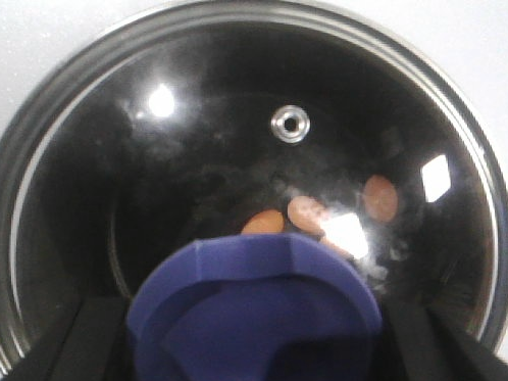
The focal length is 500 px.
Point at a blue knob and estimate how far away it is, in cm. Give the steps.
Location: (255, 329)
Opposite edges: (134, 352), (376, 339)
Size in the image = sqrt((376 - 134)^2 + (352 - 339)^2) = 242 px
Real size: about 4.8 cm
Depth = focal length * real size / size in the image = 500 * 4.8 / 242 = 9.9 cm
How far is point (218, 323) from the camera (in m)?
0.099
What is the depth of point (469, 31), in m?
0.250
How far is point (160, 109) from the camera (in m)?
0.216
